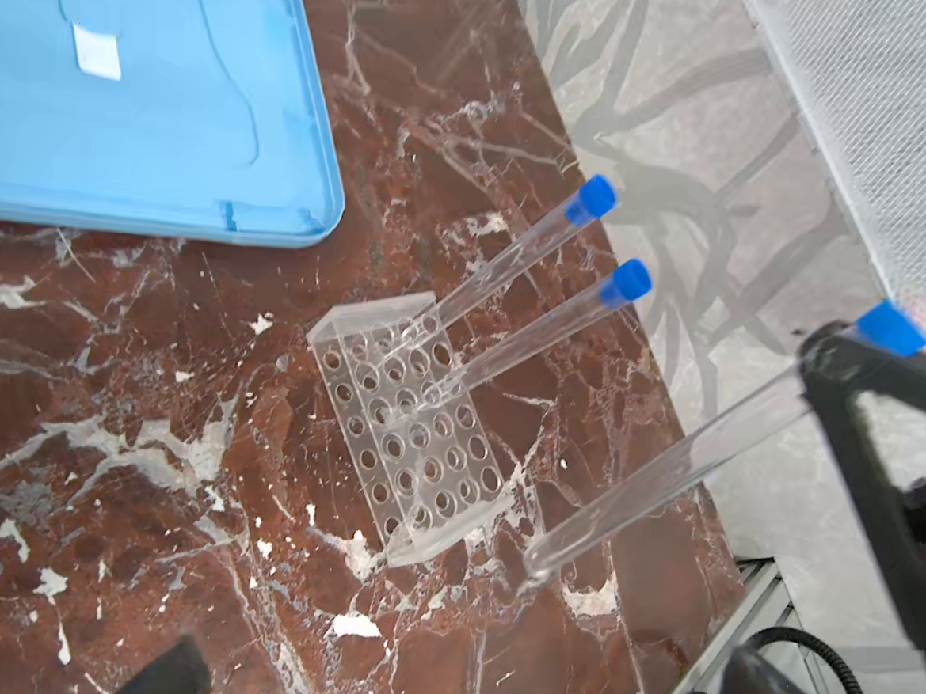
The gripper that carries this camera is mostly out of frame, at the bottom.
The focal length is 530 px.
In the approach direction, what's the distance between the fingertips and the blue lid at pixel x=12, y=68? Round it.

22cm

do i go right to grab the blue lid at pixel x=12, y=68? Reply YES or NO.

NO

